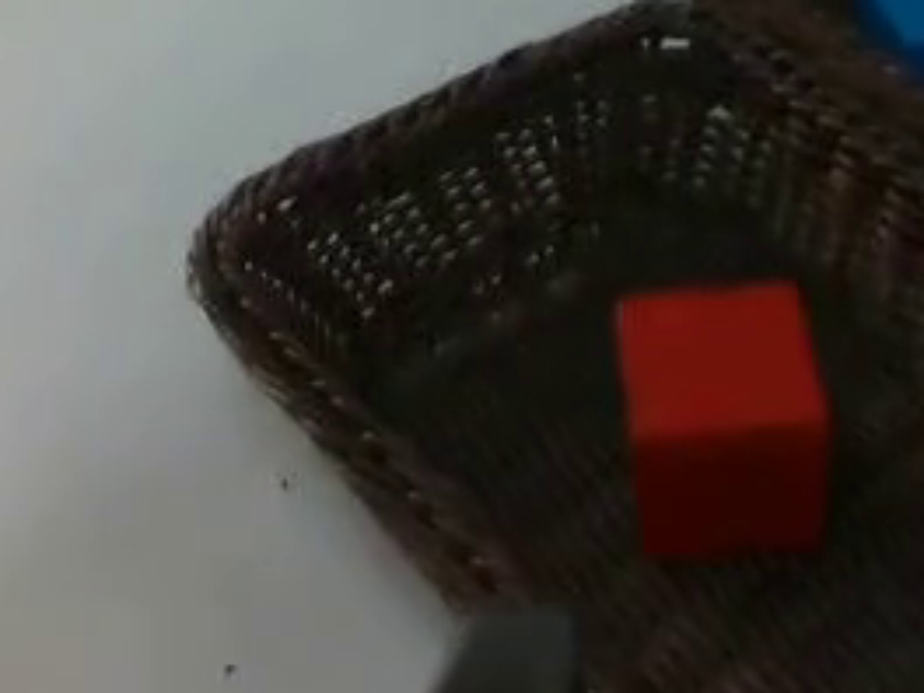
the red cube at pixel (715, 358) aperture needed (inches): 1.9
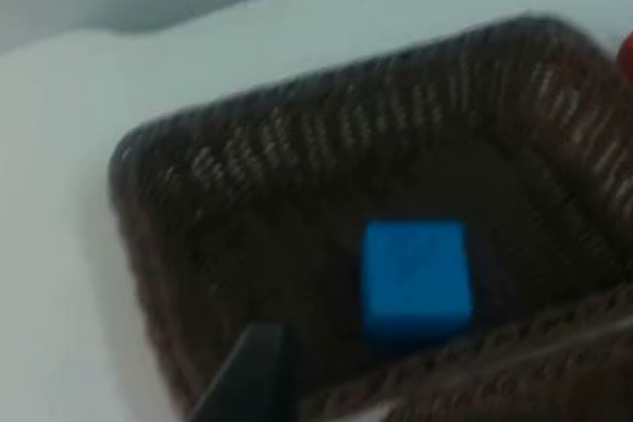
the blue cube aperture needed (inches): 2.1
